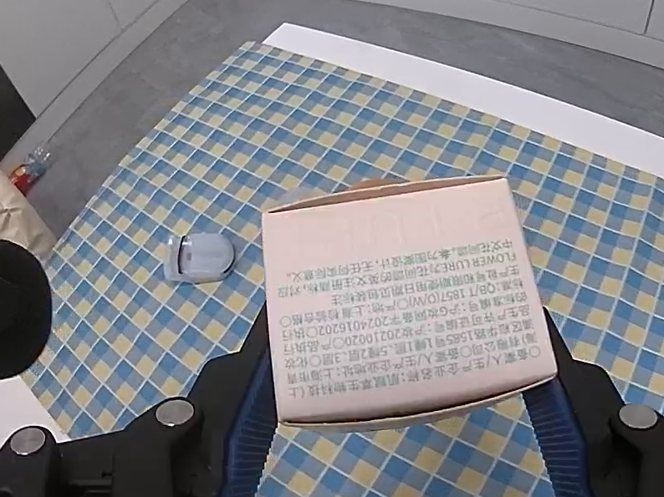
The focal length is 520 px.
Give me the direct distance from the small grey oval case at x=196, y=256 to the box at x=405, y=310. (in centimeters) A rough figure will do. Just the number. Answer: 32
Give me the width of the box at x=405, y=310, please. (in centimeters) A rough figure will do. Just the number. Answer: 5
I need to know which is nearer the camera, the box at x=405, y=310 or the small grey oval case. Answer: box
